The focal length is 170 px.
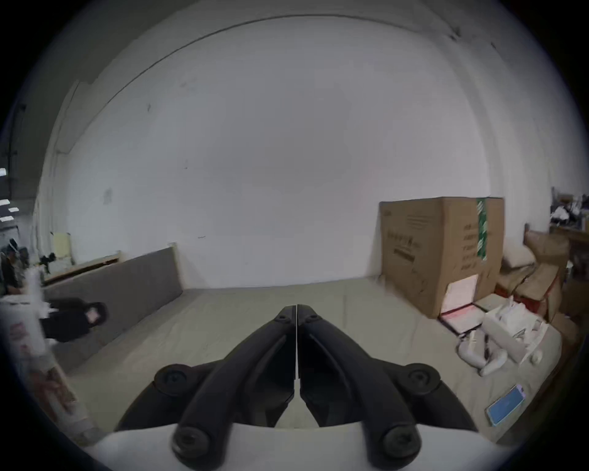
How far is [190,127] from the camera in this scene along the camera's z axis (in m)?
1.04

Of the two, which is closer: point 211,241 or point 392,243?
point 392,243

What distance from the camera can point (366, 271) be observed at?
3.713 ft

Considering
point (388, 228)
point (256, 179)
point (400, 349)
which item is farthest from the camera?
point (256, 179)

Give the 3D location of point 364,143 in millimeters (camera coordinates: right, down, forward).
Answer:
(472, -621, 1014)

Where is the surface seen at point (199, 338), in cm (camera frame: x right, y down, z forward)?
(-40.8, 44.1, 59.3)

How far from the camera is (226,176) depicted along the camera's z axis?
1.09 meters

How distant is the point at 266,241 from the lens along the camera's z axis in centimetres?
113.4

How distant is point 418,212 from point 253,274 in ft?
3.44

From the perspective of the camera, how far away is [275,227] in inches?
44.13

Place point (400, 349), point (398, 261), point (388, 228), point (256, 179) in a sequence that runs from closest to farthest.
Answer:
point (400, 349) → point (398, 261) → point (388, 228) → point (256, 179)

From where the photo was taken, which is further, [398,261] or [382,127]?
[382,127]

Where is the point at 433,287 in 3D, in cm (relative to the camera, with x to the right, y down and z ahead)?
(56.6, 20.9, 54.3)

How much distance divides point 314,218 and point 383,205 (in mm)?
465

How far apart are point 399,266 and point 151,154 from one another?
2055 millimetres

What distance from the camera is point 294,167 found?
3.498ft

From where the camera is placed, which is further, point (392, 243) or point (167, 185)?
point (167, 185)

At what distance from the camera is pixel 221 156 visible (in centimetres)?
107.3

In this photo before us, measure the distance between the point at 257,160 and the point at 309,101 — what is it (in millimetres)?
569

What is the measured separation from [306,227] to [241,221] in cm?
43.7

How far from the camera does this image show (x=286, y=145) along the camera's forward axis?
1.05 m

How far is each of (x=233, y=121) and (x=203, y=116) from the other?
0.949 feet

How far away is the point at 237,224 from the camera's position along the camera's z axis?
1.13 m
